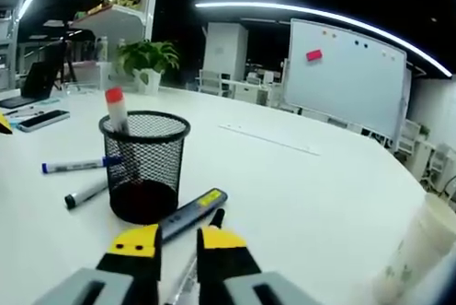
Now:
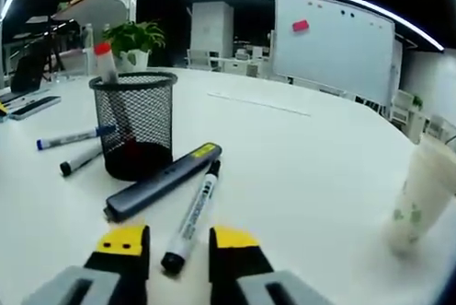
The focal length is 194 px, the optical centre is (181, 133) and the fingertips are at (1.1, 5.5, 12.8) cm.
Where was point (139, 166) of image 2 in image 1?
[143, 210]
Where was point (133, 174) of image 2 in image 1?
[137, 218]
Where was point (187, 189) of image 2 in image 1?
[189, 239]
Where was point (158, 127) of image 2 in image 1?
[166, 172]
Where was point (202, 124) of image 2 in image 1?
[211, 159]
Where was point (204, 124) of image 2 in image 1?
[212, 159]
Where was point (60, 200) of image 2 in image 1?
[62, 231]
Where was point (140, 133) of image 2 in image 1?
[148, 175]
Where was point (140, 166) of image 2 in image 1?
[144, 210]
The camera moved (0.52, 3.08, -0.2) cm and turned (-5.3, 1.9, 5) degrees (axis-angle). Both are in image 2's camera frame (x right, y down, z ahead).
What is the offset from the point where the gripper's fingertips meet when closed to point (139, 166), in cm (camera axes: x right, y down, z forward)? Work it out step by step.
Match in image 1: (143, 210)
Lens distortion: too large to triangulate
Depth ≈ 18.5 cm
Right of the camera = (x - centre x) × depth / focal length = (139 - 181) × 18.5 / 194 = -4.0 cm
Down from the camera = (y - centre y) × depth / focal length = (166 - 133) × 18.5 / 194 = 3.1 cm
From the fingertips = (right, down, depth) - fingertips = (-4.0, 3.1, 18.5) - (1.1, 5.5, 12.8) = (-5.1, -2.4, 5.7) cm
Between the fingers? no
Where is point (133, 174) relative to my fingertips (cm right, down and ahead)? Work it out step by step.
Match in image 1: (137, 218)
Lens distortion: too large to triangulate
Depth ≈ 18.7 cm
Right of the camera ≈ -4.8 cm
Down from the camera ≈ 4.1 cm
From the fingertips = (right, down, depth) - fingertips = (-4.8, 4.1, 18.7) - (1.1, 5.5, 12.8) = (-5.9, -1.4, 5.9) cm
Between the fingers? no
